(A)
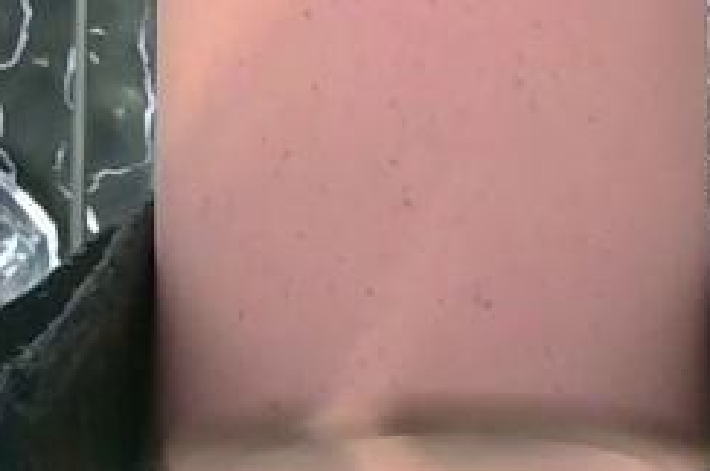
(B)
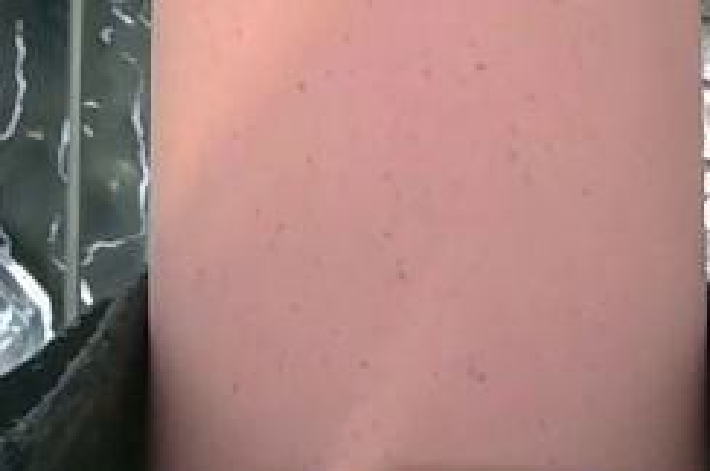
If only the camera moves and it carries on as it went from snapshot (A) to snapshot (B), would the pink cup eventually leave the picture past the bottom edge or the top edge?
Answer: The bottom edge
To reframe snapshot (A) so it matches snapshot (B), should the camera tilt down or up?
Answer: Up
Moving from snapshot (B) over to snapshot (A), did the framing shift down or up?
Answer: Down
